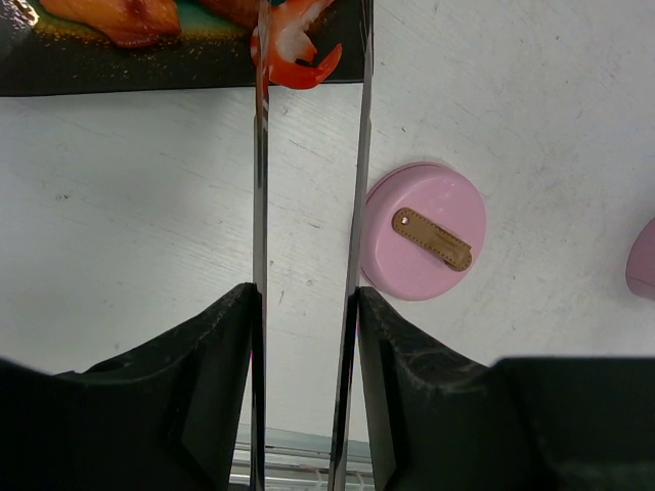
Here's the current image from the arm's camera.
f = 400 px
Q: Tell me whether point (354, 164) is closer to the camera than point (384, 402). (yes/no)
A: No
Q: Tell me whether point (539, 209) is closer to the camera than point (192, 26). (yes/no)
A: No
Q: Tell me whether point (234, 282) is closer to the camera than point (179, 410). (yes/no)
A: No
Q: What's the z-distance of point (568, 59) from the camera?
A: 0.319 m
